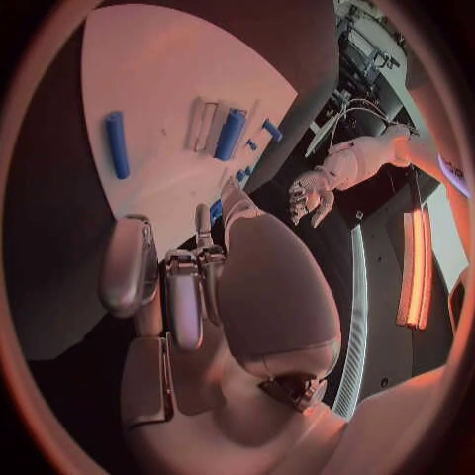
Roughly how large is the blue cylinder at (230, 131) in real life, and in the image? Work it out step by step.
Actual size ≈ 6.1 cm
Opposite edges: (219, 158), (239, 111)
Apparent size = sqrt((239 - 219)^2 + (158 - 111)^2) = 51 px
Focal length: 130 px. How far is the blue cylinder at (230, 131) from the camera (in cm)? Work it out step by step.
Depth = focal length * actual size / apparent size = 130 * 6.1 / 51 = 15.5 cm
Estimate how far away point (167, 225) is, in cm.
25.1
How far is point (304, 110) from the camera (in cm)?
33.9
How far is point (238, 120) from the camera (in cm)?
14.5
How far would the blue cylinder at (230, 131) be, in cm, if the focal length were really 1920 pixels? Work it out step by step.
Depth = focal length * actual size / apparent size = 1920 * 6.1 / 51 = 229.6 cm
